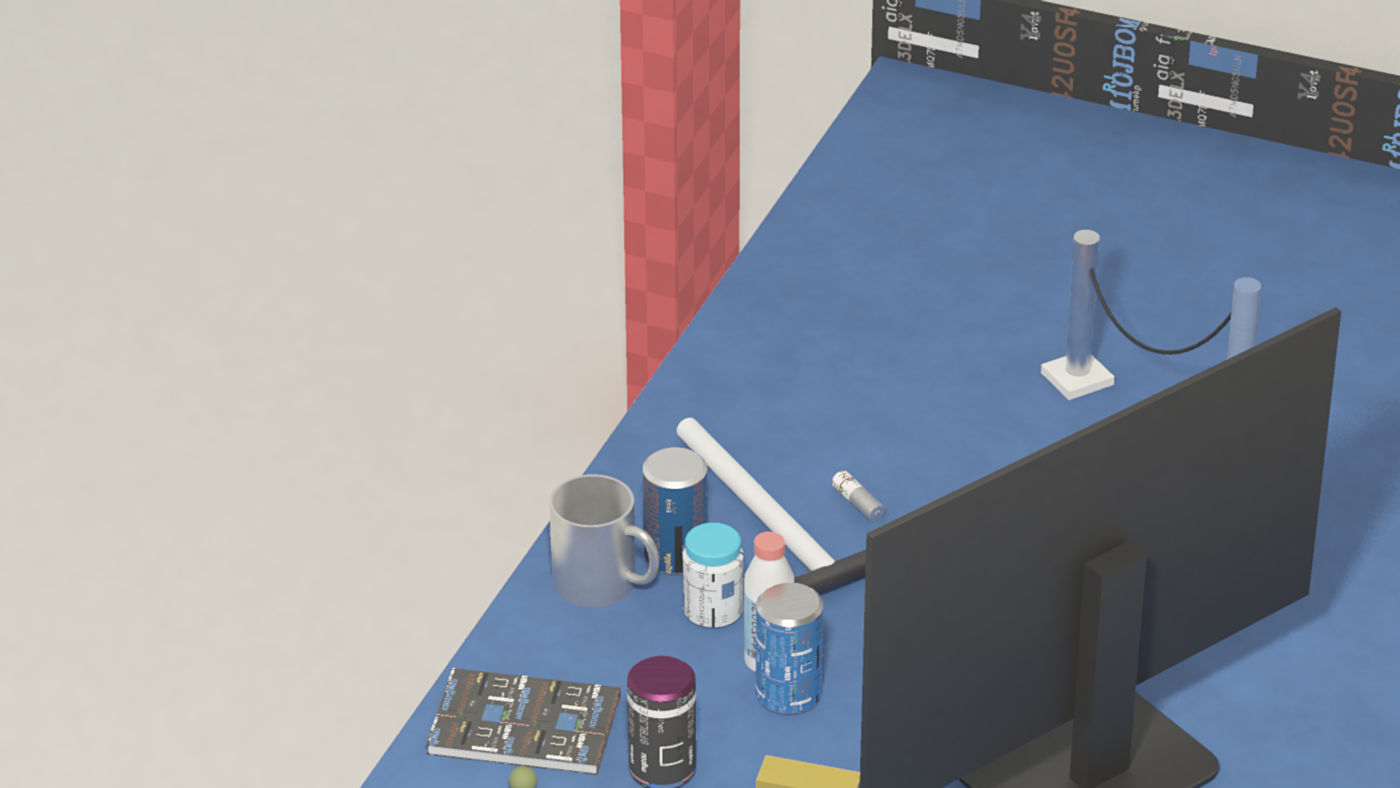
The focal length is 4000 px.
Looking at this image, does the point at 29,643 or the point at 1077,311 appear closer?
the point at 1077,311

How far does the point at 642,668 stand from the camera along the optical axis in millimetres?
3844

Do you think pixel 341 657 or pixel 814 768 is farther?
pixel 341 657

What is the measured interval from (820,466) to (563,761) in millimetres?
548

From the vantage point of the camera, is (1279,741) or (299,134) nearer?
(1279,741)

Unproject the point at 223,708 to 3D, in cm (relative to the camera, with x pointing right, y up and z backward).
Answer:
(-62.2, -41.0, -522.0)

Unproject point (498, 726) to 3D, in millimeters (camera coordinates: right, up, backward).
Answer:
(-199, -328, -3941)

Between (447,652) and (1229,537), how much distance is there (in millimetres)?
1698

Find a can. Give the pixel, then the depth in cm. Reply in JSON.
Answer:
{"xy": [673, 503], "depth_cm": 408.5}

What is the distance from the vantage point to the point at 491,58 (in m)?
6.480

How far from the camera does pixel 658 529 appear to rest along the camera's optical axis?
411.2cm

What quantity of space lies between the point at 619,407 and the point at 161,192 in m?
0.904

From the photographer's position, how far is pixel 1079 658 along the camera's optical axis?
12.427ft

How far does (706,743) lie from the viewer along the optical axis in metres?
3.939

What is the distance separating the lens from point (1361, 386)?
4401 mm

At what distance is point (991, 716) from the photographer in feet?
12.315

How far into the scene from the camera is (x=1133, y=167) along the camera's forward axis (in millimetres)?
4747

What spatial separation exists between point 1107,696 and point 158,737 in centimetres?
175.5
